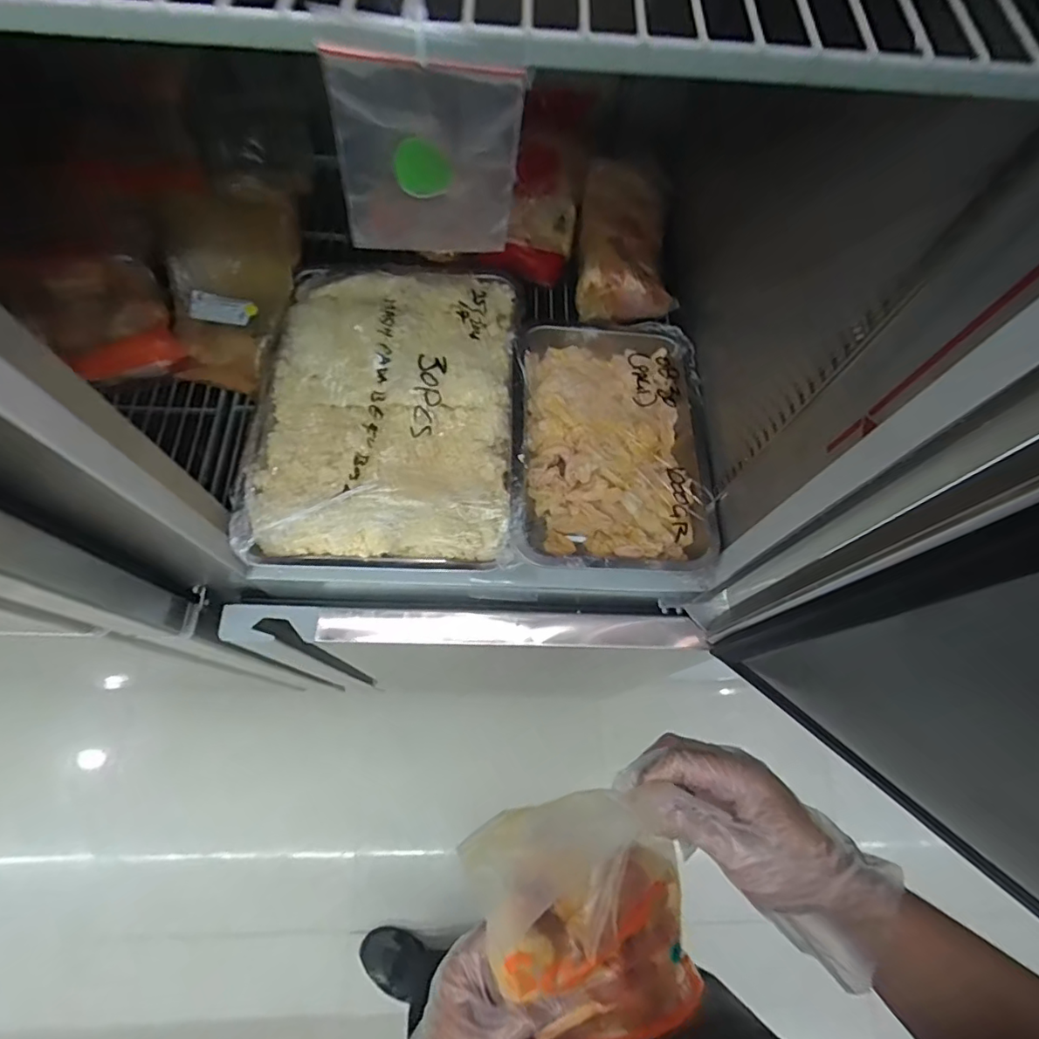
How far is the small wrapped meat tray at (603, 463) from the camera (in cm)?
60.5
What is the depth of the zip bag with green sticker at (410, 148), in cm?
23.0
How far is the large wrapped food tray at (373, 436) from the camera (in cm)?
59.0
